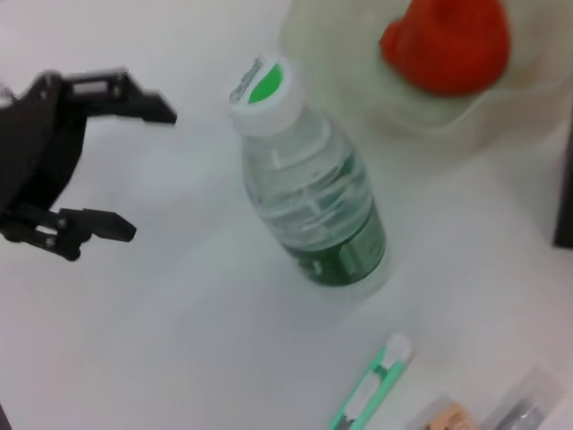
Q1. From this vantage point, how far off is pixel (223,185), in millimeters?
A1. 416 millimetres

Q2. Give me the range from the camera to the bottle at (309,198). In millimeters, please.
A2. 244 millimetres

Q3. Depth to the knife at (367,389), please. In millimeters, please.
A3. 308 millimetres

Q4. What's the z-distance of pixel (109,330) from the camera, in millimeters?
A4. 378 millimetres

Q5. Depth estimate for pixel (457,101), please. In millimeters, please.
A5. 388 millimetres

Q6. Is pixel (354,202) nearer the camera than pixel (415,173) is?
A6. Yes

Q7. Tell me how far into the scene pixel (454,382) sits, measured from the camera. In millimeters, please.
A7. 301 millimetres

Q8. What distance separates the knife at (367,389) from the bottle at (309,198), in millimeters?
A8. 129 millimetres

